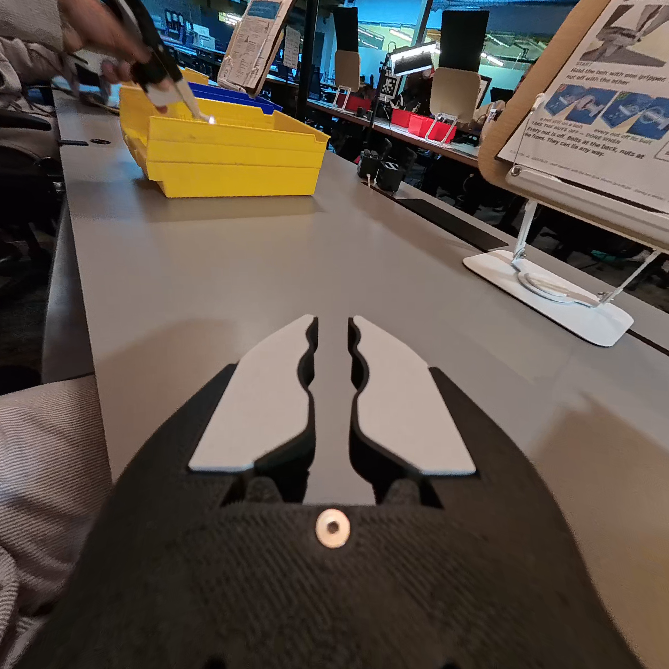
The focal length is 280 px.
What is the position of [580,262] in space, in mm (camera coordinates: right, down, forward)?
(2403, -699, 2739)

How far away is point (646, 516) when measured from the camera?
0.20 meters

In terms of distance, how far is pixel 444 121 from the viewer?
6.115 ft

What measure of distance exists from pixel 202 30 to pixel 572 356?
23.226ft

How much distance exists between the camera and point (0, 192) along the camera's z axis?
72.8 centimetres

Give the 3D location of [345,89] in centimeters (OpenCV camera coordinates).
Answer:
(8.9, -205.1, 234.9)

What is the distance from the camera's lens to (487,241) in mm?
571

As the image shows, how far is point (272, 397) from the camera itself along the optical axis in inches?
3.26

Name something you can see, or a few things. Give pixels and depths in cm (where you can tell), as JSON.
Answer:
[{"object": "grey table", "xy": [235, 274], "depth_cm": 31.7}, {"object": "yellow bin", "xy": [232, 159], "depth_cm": 41.1}, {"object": "blue bin", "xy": [232, 95]}, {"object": "instruction sheet", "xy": [601, 120], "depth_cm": 30.7}, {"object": "white stand", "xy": [550, 296], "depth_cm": 41.5}]

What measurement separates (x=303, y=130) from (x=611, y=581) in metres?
0.67

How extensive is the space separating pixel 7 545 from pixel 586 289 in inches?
30.17

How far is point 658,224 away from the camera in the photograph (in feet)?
0.89

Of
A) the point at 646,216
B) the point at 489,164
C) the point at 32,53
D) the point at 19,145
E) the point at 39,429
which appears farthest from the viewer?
the point at 32,53

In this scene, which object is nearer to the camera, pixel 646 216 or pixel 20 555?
pixel 20 555

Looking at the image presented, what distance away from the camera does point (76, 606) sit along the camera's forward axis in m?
0.04

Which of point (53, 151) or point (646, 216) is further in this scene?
point (53, 151)

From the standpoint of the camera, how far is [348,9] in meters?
1.97
